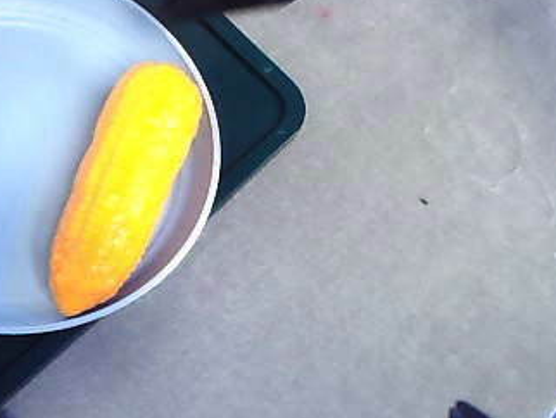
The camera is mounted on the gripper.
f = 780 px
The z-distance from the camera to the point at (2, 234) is 38.1 centimetres.
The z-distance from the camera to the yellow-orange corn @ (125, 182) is 35.8 centimetres.
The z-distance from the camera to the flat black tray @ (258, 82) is 46.2 centimetres.
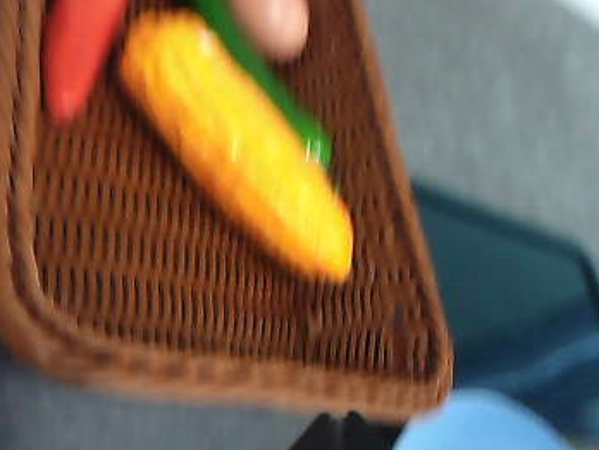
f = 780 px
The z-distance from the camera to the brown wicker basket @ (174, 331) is 31.2 centimetres.
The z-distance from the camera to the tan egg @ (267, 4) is 41.6 centimetres.
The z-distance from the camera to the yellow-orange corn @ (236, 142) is 33.0 centimetres.
